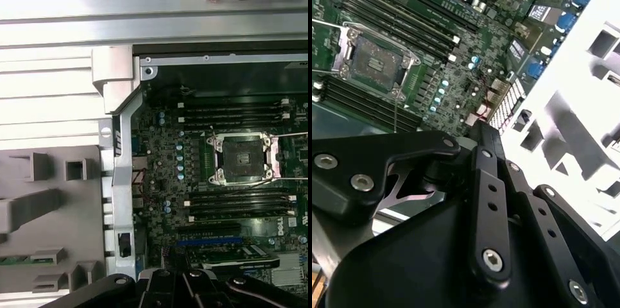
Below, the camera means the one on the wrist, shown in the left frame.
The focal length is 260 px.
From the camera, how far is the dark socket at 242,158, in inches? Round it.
It's about 14 inches away.
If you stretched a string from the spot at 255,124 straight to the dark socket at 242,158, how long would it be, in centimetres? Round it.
They're about 5 centimetres apart.
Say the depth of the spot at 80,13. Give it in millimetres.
It's roughly 391 millimetres from the lens.
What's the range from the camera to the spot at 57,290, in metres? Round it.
I'd estimate 0.35 metres.
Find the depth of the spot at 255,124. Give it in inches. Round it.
14 inches, roughly.
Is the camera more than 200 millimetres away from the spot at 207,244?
yep
